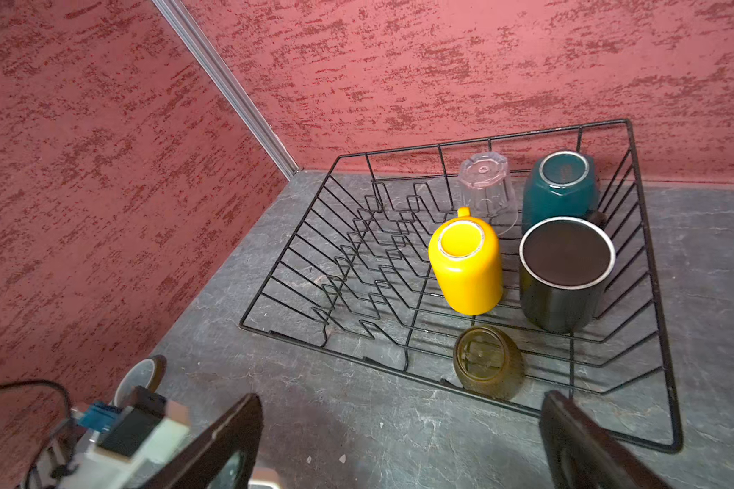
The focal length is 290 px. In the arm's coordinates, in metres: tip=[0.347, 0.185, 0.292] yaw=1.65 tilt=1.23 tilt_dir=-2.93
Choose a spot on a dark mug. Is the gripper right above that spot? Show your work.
Dark mug: pixel (567, 249)
Spot straight below the gripper: (493, 485)
Error right in the image ~ 0.120 m
Error up in the image ~ 0.154 m
Image right, in the arm's axes = (cos(yaw), sin(yaw)) = (cos(1.65), sin(1.65)) = (-0.079, 0.997)
Image up, in the arm's axes = (-sin(yaw), cos(yaw)) = (-0.997, -0.079)
Move = error right * image right + error up * image up = 0.120 * (-0.079, 0.997) + 0.154 * (-0.997, -0.079) = (-0.163, 0.107) m
Target = tip + move = (0.347, 0.185) + (-0.163, 0.107) = (0.184, 0.292) m
Length of the move = sqrt((-0.163)**2 + 0.107**2) = 0.195 m
Lined up (within 0.02 m)? 0.195 >= 0.02, so no
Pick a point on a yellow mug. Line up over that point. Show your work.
Yellow mug: pixel (462, 249)
Spot straight below the gripper: (493, 485)
Error right in the image ~ 0.024 m, after correcting for the viewing angle (in raw pixels, the point is left of the landing spot)
Error up in the image ~ 0.181 m
Image right, in the arm's axes = (cos(yaw), sin(yaw)) = (cos(1.65), sin(1.65)) = (-0.079, 0.997)
Image up, in the arm's axes = (-sin(yaw), cos(yaw)) = (-0.997, -0.079)
Move = error right * image right + error up * image up = 0.024 * (-0.079, 0.997) + 0.181 * (-0.997, -0.079) = (-0.182, 0.010) m
Target = tip + move = (0.347, 0.185) + (-0.182, 0.010) = (0.165, 0.195) m
Length of the move = sqrt((-0.182)**2 + 0.010**2) = 0.182 m
Lined up before moving (within 0.02 m)? 0.182 >= 0.02, so no
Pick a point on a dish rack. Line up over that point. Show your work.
Dish rack: pixel (349, 299)
Spot straight below the gripper: (493, 485)
Error right in the image ~ -0.184 m
Error up in the image ~ 0.242 m
Image right, in the arm's axes = (cos(yaw), sin(yaw)) = (cos(1.65), sin(1.65)) = (-0.079, 0.997)
Image up, in the arm's axes = (-sin(yaw), cos(yaw)) = (-0.997, -0.079)
Move = error right * image right + error up * image up = -0.184 * (-0.079, 0.997) + 0.242 * (-0.997, -0.079) = (-0.227, -0.203) m
Target = tip + move = (0.347, 0.185) + (-0.227, -0.203) = (0.120, -0.018) m
Length of the move = sqrt((-0.227)**2 + (-0.203)**2) = 0.305 m
Lined up before moving (within 0.02 m)? 0.305 >= 0.02, so no
